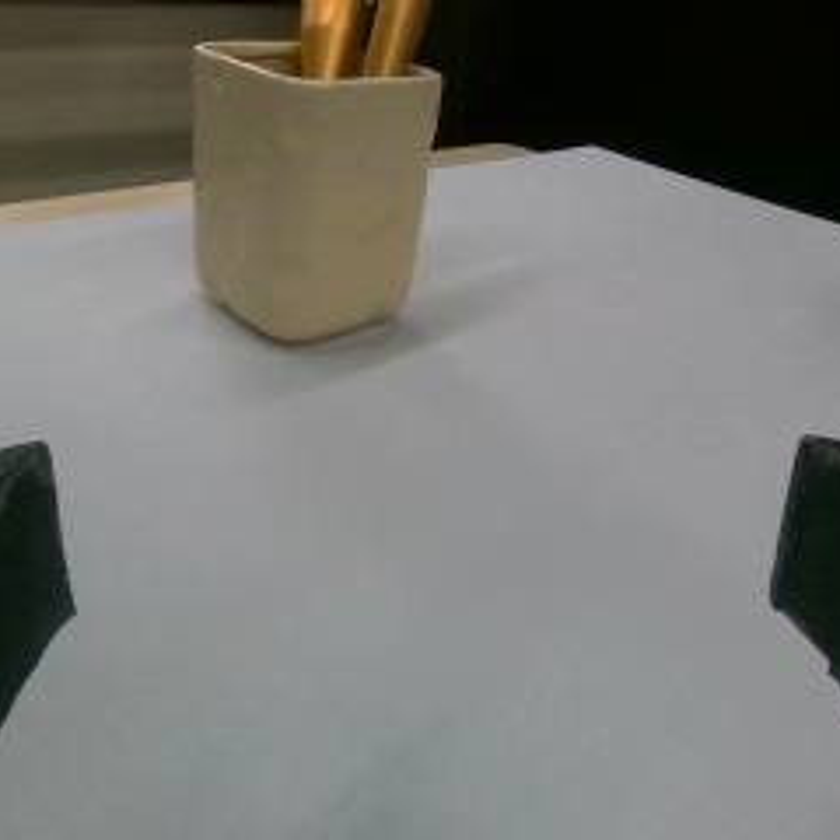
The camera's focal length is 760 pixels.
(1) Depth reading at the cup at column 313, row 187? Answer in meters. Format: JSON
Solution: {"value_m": 0.287}
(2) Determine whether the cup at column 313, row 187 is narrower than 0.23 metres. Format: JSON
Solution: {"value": true}
